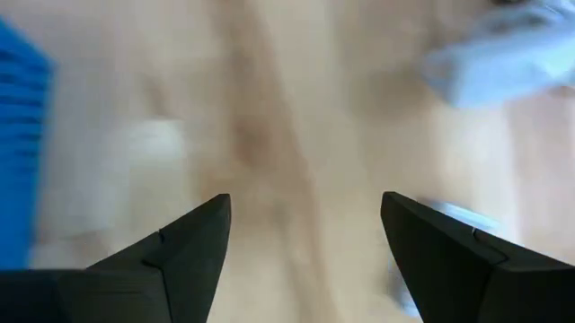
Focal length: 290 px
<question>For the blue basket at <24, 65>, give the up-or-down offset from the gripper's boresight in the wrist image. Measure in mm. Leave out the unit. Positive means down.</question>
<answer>-49</answer>
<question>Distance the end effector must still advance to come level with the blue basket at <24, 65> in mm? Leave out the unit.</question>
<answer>28</answer>
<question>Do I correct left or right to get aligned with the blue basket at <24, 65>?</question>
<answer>left</answer>
